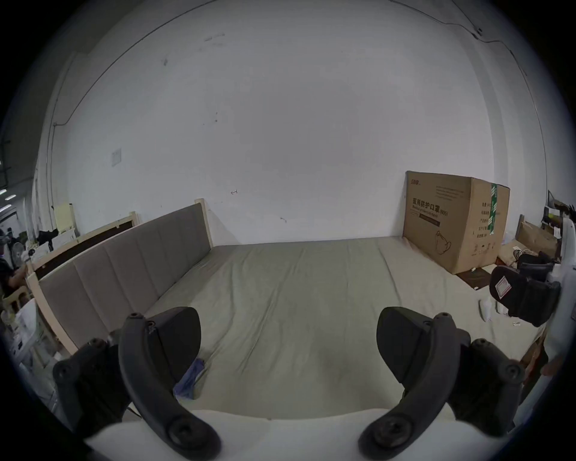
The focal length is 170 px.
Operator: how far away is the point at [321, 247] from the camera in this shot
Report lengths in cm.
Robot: 108.1 centimetres
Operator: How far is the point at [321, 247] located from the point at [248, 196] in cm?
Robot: 59.7 centimetres
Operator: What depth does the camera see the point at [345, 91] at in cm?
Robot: 86.4 centimetres
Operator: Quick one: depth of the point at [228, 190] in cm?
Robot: 113.0 centimetres
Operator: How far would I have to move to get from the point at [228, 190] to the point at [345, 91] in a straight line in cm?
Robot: 107.9 centimetres
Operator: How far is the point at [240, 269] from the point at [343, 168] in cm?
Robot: 89.5 centimetres
